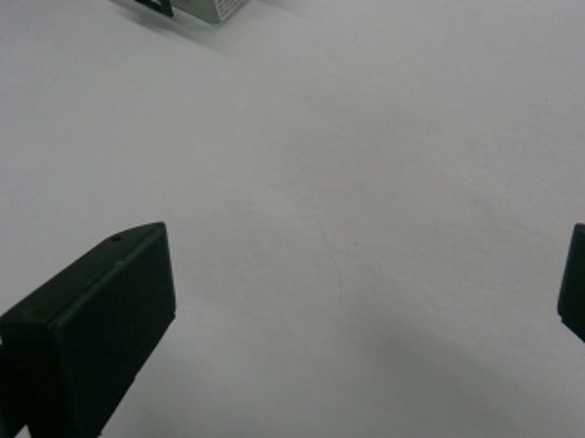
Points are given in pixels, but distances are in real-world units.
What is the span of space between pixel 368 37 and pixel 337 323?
0.502 ft

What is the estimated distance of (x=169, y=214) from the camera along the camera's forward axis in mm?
177

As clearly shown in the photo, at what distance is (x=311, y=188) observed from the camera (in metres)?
0.17

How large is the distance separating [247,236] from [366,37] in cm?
12.8

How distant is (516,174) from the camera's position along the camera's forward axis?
16.8 cm

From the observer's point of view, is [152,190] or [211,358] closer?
[211,358]

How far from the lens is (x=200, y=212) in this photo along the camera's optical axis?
17.6 cm

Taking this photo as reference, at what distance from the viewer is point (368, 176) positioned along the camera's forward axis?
17.5cm

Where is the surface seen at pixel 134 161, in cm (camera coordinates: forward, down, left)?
(19.1, -2.7, 7.3)

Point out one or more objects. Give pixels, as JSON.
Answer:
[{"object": "box", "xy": [200, 8]}]

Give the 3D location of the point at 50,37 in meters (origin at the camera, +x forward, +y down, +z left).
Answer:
(0.234, -0.102, 0.135)

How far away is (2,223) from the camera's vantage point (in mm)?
184

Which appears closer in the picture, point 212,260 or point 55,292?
point 55,292

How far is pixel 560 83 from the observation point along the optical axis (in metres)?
0.19

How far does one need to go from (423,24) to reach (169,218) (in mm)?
168

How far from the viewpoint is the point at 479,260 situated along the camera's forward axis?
15.3 cm

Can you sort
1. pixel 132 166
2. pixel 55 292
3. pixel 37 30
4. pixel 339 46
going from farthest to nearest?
1. pixel 37 30
2. pixel 339 46
3. pixel 132 166
4. pixel 55 292

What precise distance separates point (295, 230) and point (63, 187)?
4.28 inches
